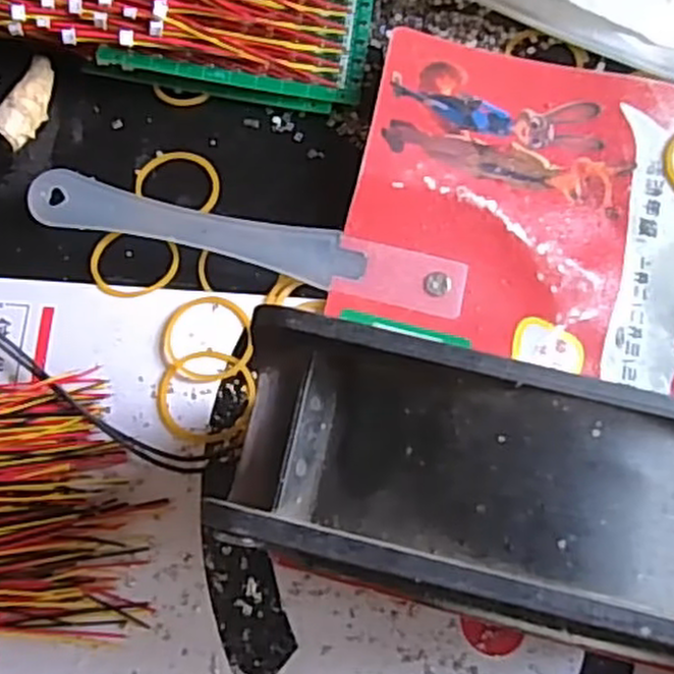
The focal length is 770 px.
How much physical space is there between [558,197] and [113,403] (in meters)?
0.17

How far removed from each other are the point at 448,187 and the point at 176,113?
0.11 metres

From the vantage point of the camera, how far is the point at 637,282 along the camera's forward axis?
274 mm

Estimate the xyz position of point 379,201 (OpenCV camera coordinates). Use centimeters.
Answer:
(1.4, -4.8, 26.6)

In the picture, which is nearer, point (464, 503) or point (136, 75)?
point (464, 503)

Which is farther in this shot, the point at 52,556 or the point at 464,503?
the point at 52,556

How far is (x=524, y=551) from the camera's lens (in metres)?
0.13

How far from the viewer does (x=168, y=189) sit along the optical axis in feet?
0.91

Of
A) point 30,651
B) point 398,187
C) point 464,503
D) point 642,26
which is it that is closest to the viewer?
point 464,503

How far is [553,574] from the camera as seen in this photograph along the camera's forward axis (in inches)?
5.13

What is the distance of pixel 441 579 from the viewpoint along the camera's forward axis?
128mm

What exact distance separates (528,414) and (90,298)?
0.570 ft

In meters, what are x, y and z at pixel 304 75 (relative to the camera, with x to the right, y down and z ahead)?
(-0.013, -0.100, 0.286)

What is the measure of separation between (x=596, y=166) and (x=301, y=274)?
114 mm

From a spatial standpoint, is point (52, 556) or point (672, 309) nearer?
point (52, 556)

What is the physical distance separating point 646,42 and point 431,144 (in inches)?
4.01

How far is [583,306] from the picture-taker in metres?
0.27

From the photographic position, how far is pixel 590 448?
5.35 inches

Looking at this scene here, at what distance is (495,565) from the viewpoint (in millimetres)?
131

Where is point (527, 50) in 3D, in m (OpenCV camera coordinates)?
(0.076, -0.116, 0.307)

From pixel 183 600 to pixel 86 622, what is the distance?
0.095 ft

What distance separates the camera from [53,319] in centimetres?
25.9

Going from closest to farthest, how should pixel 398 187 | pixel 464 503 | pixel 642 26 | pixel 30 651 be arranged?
1. pixel 464 503
2. pixel 30 651
3. pixel 398 187
4. pixel 642 26
